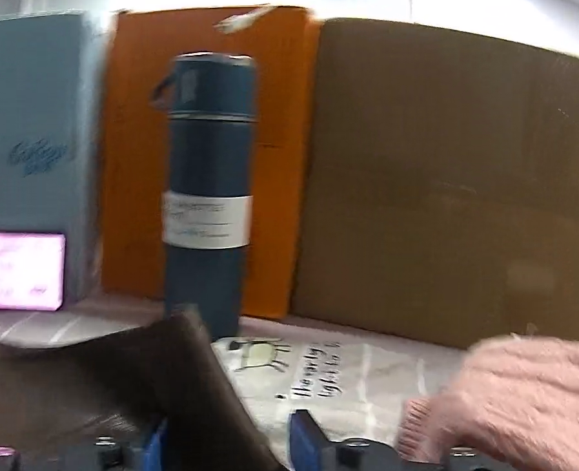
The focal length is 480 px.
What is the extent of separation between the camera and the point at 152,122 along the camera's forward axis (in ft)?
1.345

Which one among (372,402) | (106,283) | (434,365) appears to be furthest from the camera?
(106,283)

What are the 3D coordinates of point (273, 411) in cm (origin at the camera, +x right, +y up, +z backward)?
(-0.8, -9.4, -24.7)

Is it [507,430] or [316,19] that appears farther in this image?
[316,19]

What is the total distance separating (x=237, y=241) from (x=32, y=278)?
199mm

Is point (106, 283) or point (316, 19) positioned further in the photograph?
point (106, 283)

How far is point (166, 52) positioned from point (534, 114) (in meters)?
0.317

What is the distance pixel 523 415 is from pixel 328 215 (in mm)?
282

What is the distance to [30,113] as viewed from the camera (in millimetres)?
385

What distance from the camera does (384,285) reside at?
0.413 metres

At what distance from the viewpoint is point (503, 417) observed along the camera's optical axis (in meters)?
0.148

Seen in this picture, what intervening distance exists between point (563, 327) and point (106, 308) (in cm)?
41.2

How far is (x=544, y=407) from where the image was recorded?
0.152 m

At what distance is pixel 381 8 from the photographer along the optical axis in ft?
12.232

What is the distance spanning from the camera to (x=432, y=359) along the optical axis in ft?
1.183

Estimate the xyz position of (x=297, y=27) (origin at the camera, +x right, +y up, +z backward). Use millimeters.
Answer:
(11, 175, -379)

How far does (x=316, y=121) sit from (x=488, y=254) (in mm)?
182

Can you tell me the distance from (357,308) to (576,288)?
20.4cm

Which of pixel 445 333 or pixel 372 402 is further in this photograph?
pixel 445 333

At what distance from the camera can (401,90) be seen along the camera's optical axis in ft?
1.257

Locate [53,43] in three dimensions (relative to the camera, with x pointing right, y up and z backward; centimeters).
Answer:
(-20.5, 18.2, -37.7)

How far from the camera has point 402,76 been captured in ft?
1.248

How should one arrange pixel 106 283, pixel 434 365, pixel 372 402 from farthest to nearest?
pixel 106 283 > pixel 434 365 > pixel 372 402
